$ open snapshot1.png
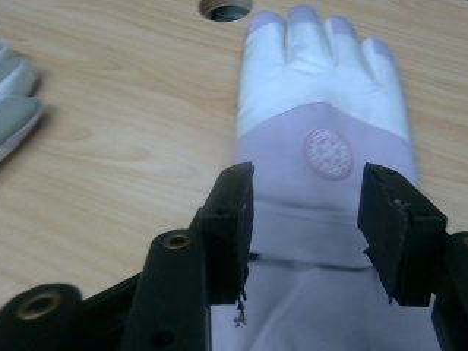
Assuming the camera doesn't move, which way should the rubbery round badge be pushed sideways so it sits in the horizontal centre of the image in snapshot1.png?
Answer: left
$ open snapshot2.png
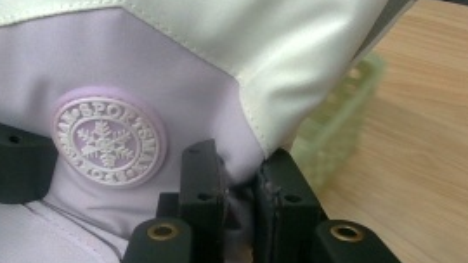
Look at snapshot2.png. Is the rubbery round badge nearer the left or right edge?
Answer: left
